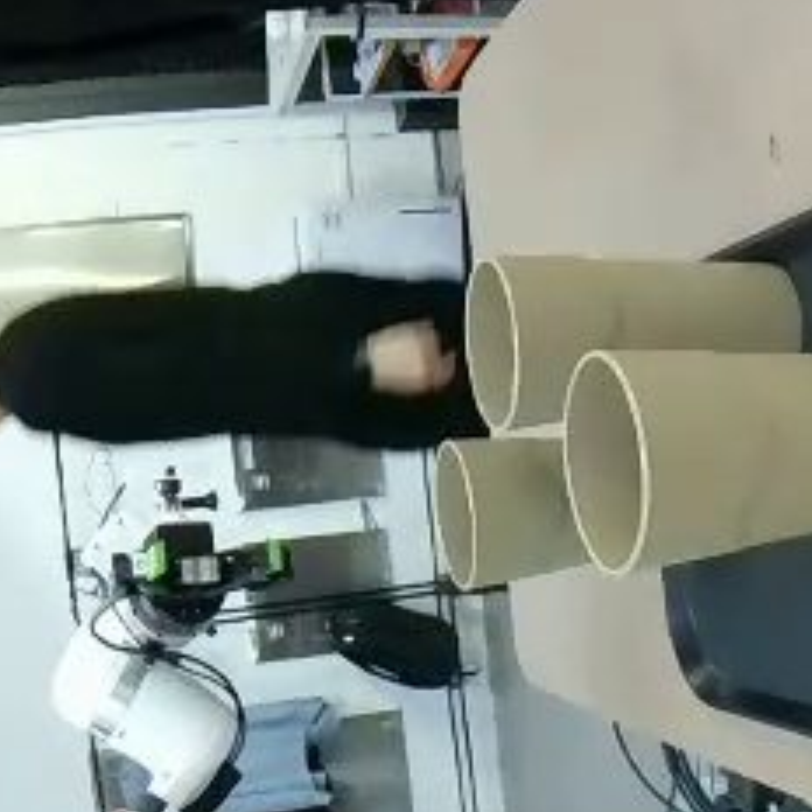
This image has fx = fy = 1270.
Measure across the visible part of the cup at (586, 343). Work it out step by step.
Physical span ≈ 17.1 cm
Edges: (467, 343), (799, 343)
Span in the image = 799 - 467 = 332 px
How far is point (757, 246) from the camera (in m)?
0.636
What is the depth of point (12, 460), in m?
4.022
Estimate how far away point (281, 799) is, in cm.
406.8
